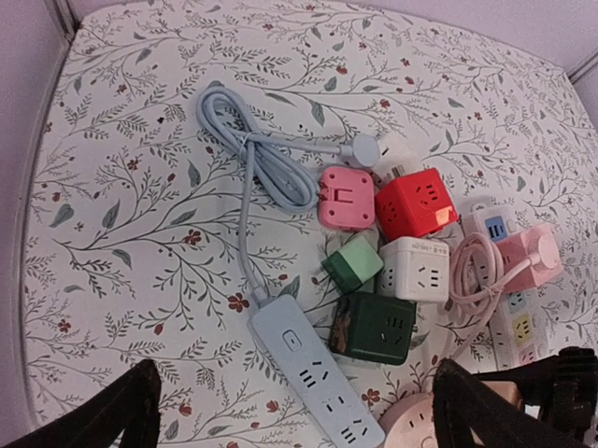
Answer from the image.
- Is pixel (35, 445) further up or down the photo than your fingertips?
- down
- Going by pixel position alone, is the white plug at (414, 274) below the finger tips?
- no
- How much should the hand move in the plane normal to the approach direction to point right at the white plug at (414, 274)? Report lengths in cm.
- right by 10.3 centimeters, then down by 6.8 centimeters
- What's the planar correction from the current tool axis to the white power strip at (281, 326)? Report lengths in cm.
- left by 1.3 centimeters, then down by 10.5 centimeters
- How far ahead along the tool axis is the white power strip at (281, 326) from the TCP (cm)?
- 13.7 centimeters
